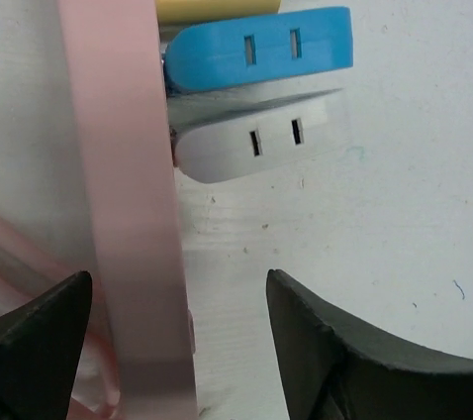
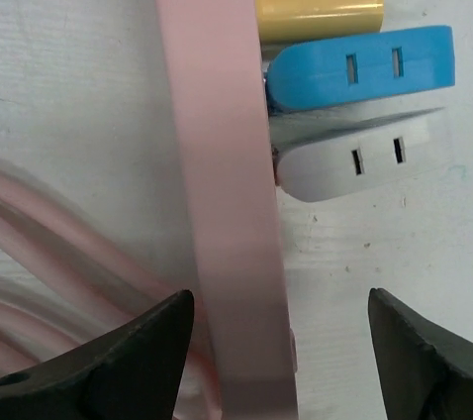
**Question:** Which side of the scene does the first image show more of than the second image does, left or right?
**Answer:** Right.

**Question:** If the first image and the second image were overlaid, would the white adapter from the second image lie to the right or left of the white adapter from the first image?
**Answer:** Right.

